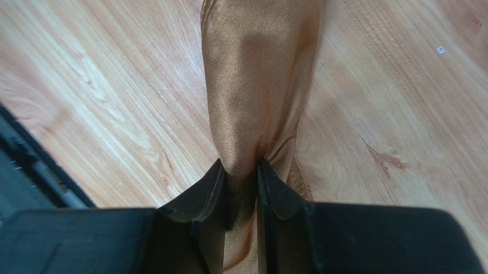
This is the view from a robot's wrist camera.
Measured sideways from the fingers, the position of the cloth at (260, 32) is 0.9 cm to the right.
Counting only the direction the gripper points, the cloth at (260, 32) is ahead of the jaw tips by 1.8 cm.
